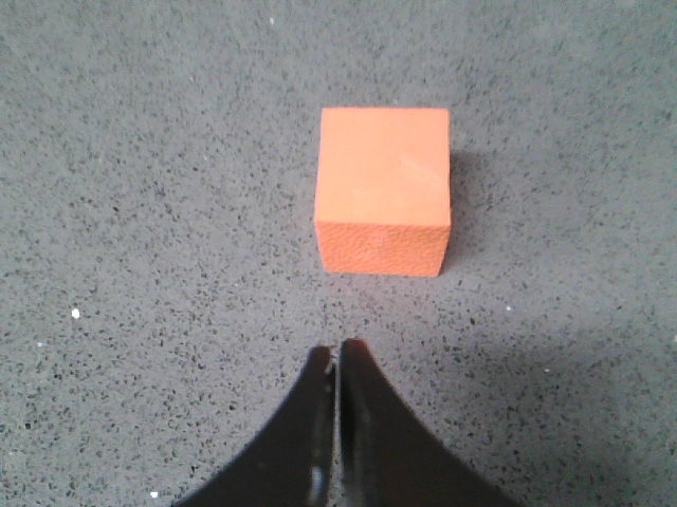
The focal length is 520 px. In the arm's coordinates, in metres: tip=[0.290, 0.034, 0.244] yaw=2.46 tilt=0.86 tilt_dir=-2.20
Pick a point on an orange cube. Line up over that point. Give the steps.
Orange cube: pixel (382, 192)
Where the gripper would land: (367, 455)
Error right in the image ≈ 0.013 m
Error up in the image ≈ 0.098 m
Image right, in the arm's axes = (cos(yaw), sin(yaw)) = (cos(2.46), sin(2.46)) = (-0.777, 0.630)
Image up, in the arm's axes = (-sin(yaw), cos(yaw)) = (-0.630, -0.777)
Move = error right × image right + error up × image up = 0.013 × (-0.777, 0.630) + 0.098 × (-0.630, -0.777) = (-0.072, -0.068) m
Goal = tip + move = (0.290, 0.034) + (-0.072, -0.068) = (0.218, -0.034) m
Length of the move = √((-0.072)² + (-0.068)²) = 0.099 m
Lined up before the move (within 0.02 m)? 0.099 ≥ 0.02, so no
